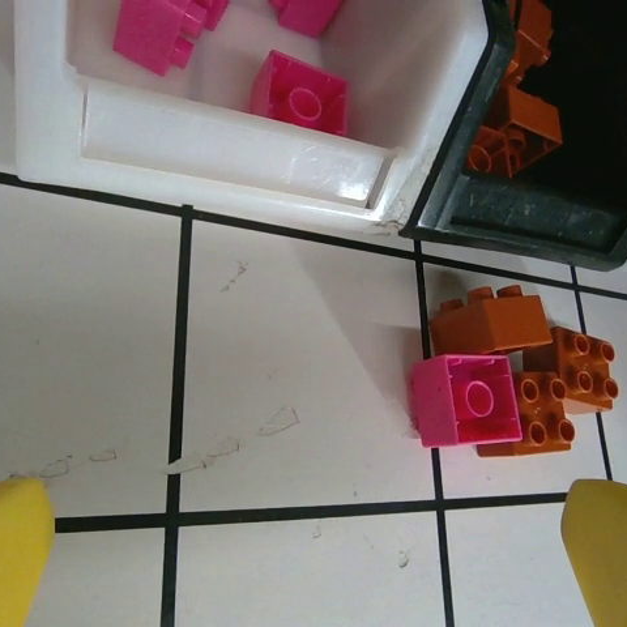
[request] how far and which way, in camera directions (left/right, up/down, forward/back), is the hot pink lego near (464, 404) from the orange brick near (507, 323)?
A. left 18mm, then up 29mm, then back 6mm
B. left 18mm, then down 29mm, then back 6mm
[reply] B.
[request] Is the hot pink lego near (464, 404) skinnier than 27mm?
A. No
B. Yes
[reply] A.
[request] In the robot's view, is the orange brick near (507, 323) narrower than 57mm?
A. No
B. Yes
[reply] B.
